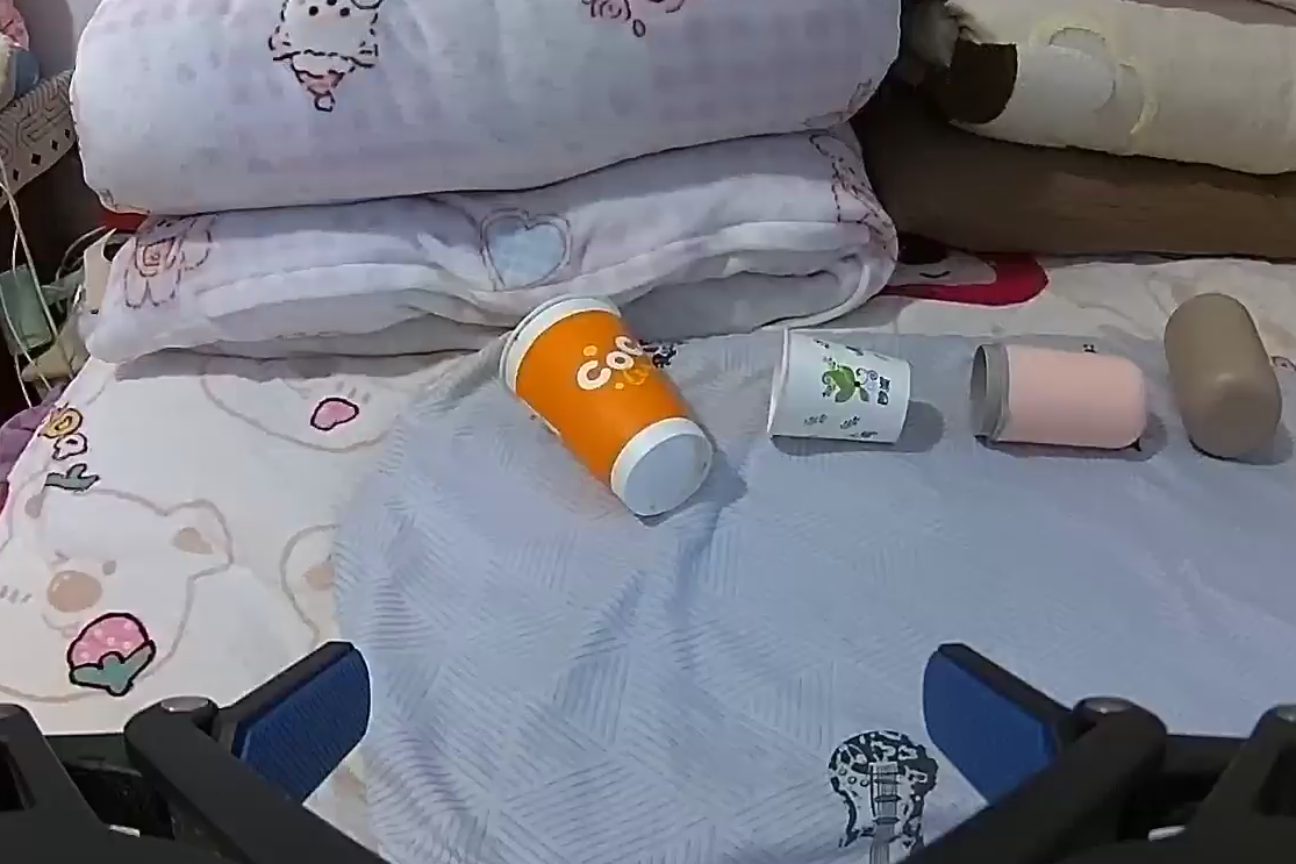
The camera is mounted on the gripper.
Operator: Can you see a small white printed cup? True or false?
Robot: True
Operator: What's the distance from my viewpoint to the orange cup, in inches?
Robot: 19.4 inches
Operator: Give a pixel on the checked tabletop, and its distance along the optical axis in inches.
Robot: I don't see any checked tabletop in this image.
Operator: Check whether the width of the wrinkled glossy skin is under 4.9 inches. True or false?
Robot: I don't see a wrinkled glossy skin.
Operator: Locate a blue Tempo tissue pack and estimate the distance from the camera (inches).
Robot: I can't spot any blue Tempo tissue pack.
